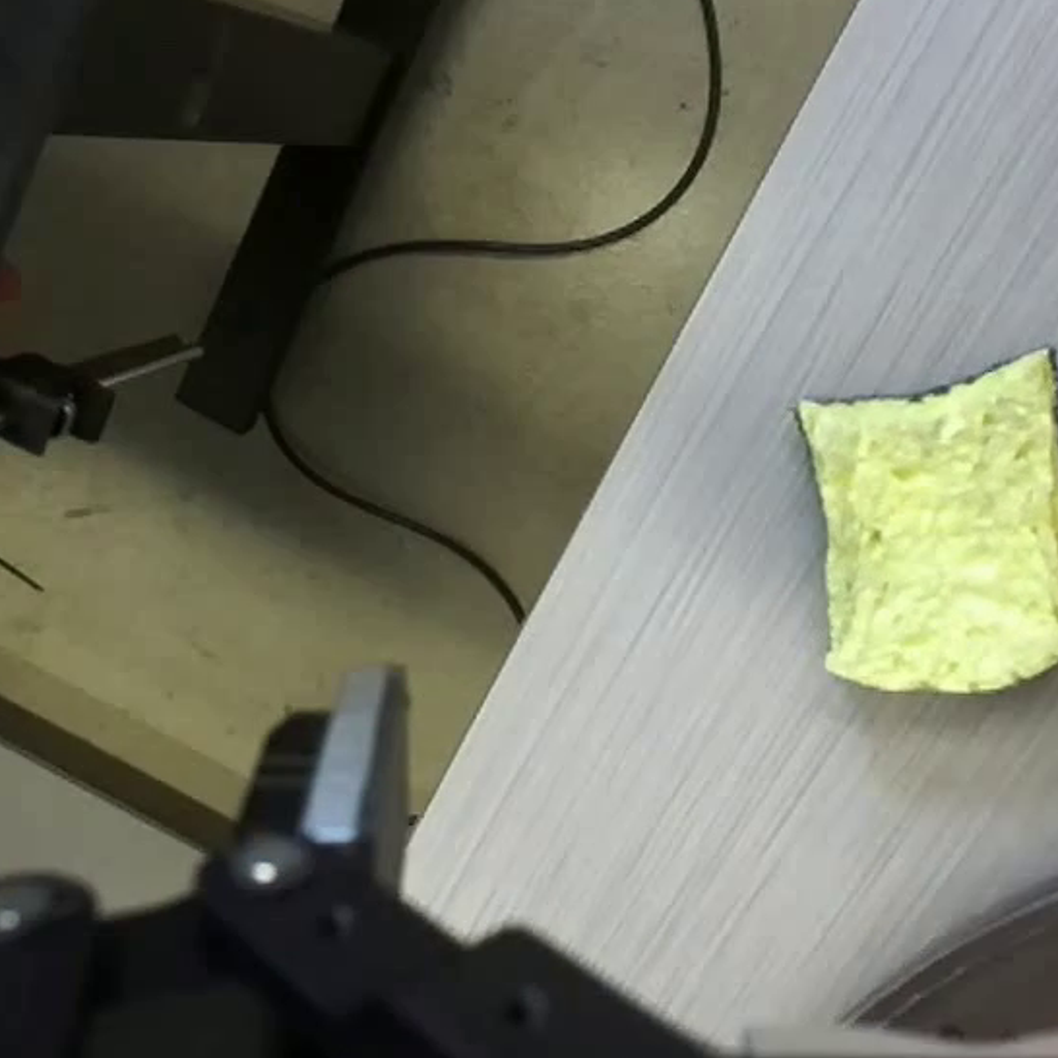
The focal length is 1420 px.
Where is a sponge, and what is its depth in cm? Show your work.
Position in the image: (950, 528)
Opposite edges: (922, 395), (966, 694)
Size in pixels = sqrt((966 - 922)^2 + (694 - 395)^2) = 302 px
Physical size: about 6.4 cm
Depth = focal length * physical size / size in pixels = 1420 * 6.4 / 302 = 30.1 cm
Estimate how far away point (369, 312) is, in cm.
132.1
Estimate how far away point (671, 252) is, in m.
1.27
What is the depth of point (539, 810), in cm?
34.8
